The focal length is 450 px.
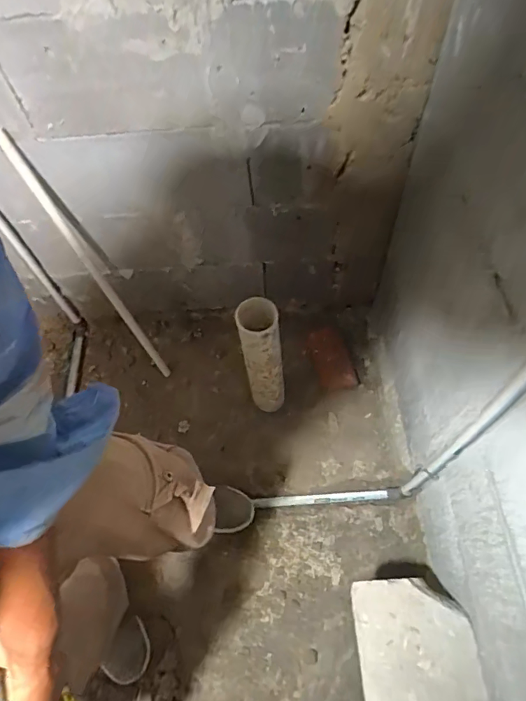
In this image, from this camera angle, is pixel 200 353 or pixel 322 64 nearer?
pixel 322 64

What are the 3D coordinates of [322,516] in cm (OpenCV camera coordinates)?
(15.5, 43.0, 116.6)

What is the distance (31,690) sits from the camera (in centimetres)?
41.6

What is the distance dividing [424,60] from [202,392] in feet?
3.216

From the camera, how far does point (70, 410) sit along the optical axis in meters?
0.457

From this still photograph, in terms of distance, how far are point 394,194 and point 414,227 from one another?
99mm

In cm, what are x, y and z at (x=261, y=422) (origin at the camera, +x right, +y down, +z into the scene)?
(-0.3, 20.7, 130.3)

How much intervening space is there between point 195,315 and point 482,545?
3.269 ft

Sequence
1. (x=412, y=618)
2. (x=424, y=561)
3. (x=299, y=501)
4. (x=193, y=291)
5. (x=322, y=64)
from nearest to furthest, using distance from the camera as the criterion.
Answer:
(x=322, y=64)
(x=412, y=618)
(x=424, y=561)
(x=299, y=501)
(x=193, y=291)

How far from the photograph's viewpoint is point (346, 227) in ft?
3.629

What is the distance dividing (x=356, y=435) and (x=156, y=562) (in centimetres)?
61.3

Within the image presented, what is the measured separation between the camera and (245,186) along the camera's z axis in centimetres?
102.7

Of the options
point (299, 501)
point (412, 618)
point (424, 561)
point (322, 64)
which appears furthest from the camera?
point (299, 501)

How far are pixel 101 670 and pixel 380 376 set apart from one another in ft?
3.239

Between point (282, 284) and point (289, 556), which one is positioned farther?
point (282, 284)

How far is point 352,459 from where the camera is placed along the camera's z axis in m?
1.218

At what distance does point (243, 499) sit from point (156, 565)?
10.32 inches

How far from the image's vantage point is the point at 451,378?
3.754 ft

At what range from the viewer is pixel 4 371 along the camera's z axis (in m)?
0.325

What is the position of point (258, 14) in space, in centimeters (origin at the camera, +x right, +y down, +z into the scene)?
(-0.7, -50.1, 67.3)

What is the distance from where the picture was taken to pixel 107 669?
1003mm

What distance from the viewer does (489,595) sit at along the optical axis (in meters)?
0.735

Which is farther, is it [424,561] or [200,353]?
[200,353]
